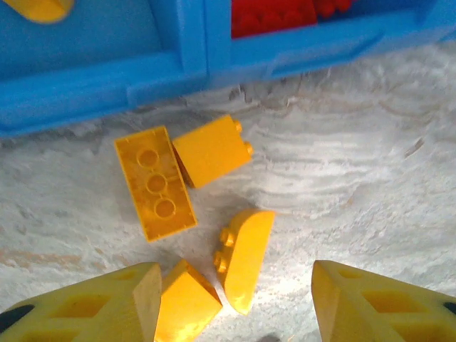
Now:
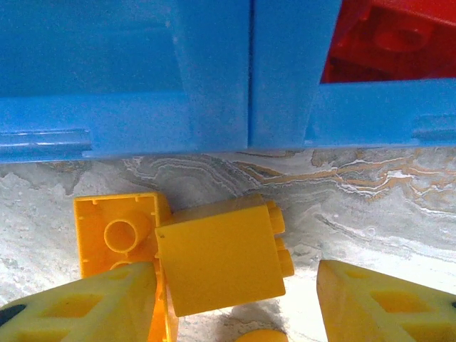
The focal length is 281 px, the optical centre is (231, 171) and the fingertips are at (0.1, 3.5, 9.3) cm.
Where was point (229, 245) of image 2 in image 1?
[216, 140]
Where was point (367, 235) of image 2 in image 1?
[287, 136]
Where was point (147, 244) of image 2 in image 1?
[165, 159]
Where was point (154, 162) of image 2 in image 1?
[150, 119]
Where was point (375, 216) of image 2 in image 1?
[288, 124]
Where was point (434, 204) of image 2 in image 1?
[316, 111]
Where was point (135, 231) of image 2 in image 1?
[156, 154]
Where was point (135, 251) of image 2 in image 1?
[158, 165]
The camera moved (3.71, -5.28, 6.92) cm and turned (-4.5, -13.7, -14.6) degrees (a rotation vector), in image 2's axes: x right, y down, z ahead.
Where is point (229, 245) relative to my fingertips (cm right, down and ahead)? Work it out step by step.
In image 1: (216, 140)
Lens distortion: small
Without the rotation = (216, 140) rotated by (4.5, 13.7, 14.6) degrees = (295, 123)
Shift in y = 123 - 245 = -122 px
Pixels from centre = 123 - 171 = -48 px
Depth = (focal length * move down - pixels from centre * move ahead) / shift = (281 * (-5.28) - (-48) * 6.92) / (-122) = (-1483.68 - (-332.16)) / (-122) = -1151.52 / (-122) = 9.4 cm
Right of the camera = (x - centre x) * depth / focal length = (229 - 231) * 9.4 / 281 = -0.1 cm
Down from the camera = (y - centre y) * depth / focal length = (245 - 171) * 9.4 / 281 = 2.5 cm
From the fingertips = (right, down, depth) - fingertips = (-0.1, 2.5, 9.4) - (0.1, 3.5, 9.3) = (-0.2, -1.0, 0.1) cm
Would the fingertips close on that exact spot? maybe
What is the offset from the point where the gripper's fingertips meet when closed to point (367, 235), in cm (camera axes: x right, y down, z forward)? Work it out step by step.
In image 1: (287, 136)
Lens distortion: small
Without the rotation = (287, 136) rotated by (4.5, 13.7, 14.6) degrees = (373, 135)
Shift in y = 135 - 235 = -100 px
Pixels from centre = 135 - 171 = -36 px
Depth = (focal length * move down - pixels from centre * move ahead) / shift = (281 * (-5.28) - (-36) * 6.92) / (-100) = (-1483.68 - (-249.12)) / (-100) = -1234.56 / (-100) = 12.3 cm
Right of the camera = (x - centre x) * depth / focal length = (367 - 231) * 12.3 / 281 = 6.0 cm
Down from the camera = (y - centre y) * depth / focal length = (235 - 171) * 12.3 / 281 = 2.8 cm
From the fingertips = (right, down, depth) - fingertips = (6.0, 2.8, 12.3) - (0.1, 3.5, 9.3) = (5.9, -0.7, 3.0) cm
Would the fingertips close on that exact spot? no
